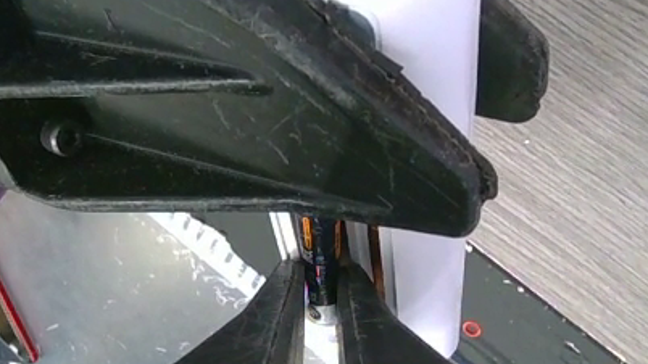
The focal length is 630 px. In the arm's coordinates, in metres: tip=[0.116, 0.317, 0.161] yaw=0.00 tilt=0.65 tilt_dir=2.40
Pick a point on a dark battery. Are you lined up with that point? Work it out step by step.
Dark battery: at (319, 234)
Spot straight below the gripper: (493, 107)
Gap right in the image ≈ 0.006 m (measured parallel to the ground, though from here the point appears left of the landing spot)
Gap up in the image ≈ 0.016 m (measured parallel to the ground, though from here the point appears below the landing spot)
Image right, in the arm's axes = (cos(yaw), sin(yaw)) = (cos(0.00), sin(0.00)) = (1.000, 0.000)
Image up, in the arm's axes = (-sin(yaw), cos(yaw)) = (0.000, 1.000)
Move = gap right · image right + gap up · image up = 0.006 · (1.000, 0.000) + 0.016 · (0.000, 1.000) = (0.006, 0.016) m
Goal = tip + move = (0.116, 0.317) + (0.006, 0.016) = (0.122, 0.333) m
Length of the move = √(0.006² + 0.016²) = 0.017 m
Lined up (within 0.02 m)? 0.017 < 0.02, so yes
